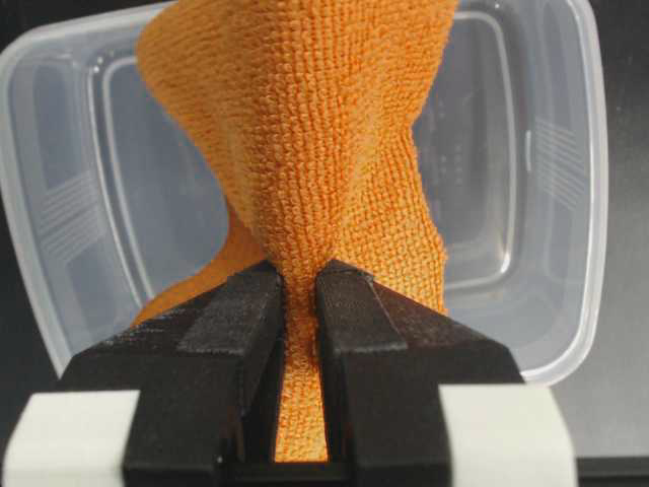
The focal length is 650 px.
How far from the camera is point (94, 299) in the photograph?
0.928 feet

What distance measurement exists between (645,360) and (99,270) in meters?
0.26

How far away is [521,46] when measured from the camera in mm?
252

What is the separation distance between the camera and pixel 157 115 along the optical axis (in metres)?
0.27

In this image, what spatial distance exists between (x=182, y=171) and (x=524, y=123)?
0.14 m

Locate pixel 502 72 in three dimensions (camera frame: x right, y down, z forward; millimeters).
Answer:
(77, -68, 262)

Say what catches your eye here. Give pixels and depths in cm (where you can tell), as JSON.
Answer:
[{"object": "orange towel", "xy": [305, 132]}, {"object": "open container", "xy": [568, 203], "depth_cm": 25.3}]

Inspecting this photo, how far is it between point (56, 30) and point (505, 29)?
17.1 cm

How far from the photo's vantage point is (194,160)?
27.3cm

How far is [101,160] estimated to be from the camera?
0.27 meters

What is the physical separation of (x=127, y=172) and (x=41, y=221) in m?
0.04

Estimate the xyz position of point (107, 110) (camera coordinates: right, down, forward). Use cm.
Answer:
(-8.5, -5.4, 26.8)

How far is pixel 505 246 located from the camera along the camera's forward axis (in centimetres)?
28.5

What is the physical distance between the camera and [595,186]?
235mm

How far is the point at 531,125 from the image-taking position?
0.26 metres
